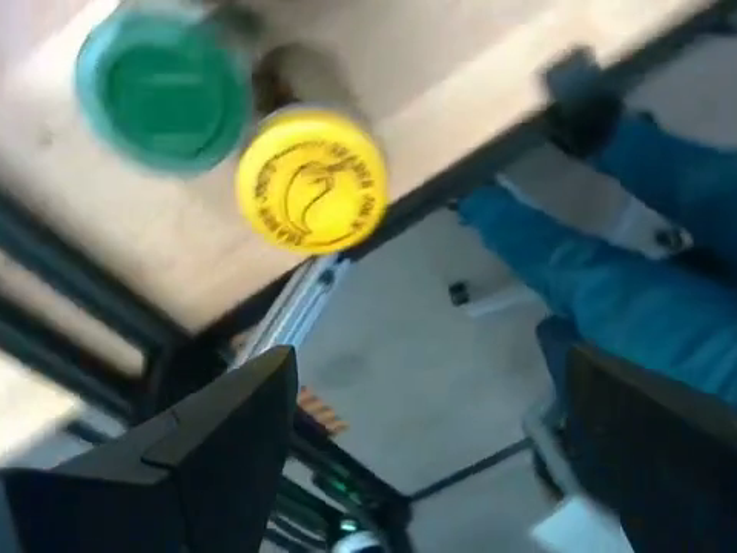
Query: What depth would a depth sensor at the camera report for point (x=413, y=377)?
1) 3083 millimetres
2) 1508 millimetres
Result: 2) 1508 millimetres
Query: What distance is the yellow-lidded jar near (x=310, y=178) from the camera at?
1) 78 millimetres
2) 155 millimetres
Result: 2) 155 millimetres
Query: the green-lidded jar near (x=163, y=89) further than 300 millimetres from cam
1) Yes
2) No
Result: 2) No
Query: what is distance of point (x=114, y=31) to the camera
1) 127 millimetres
2) 67 millimetres
Result: 1) 127 millimetres
Query: Estimate how far from the lens point (x=330, y=361) is.
1) 1416 millimetres
2) 2406 millimetres
Result: 1) 1416 millimetres
Query: Need the closer of point (x=112, y=126) and point (x=0, y=424) to the camera.
1) point (x=112, y=126)
2) point (x=0, y=424)
Result: 1) point (x=112, y=126)
Query: What's the distance to point (x=398, y=427) from the camera position?
1) 16059 millimetres
2) 3499 millimetres
3) 1633 millimetres
4) 7496 millimetres
Result: 3) 1633 millimetres
Query: What's the 3D distance point (x=0, y=424) to the yellow-lidded jar near (x=310, y=178)?
1) 317 millimetres
2) 1120 millimetres
3) 596 millimetres
Result: 1) 317 millimetres
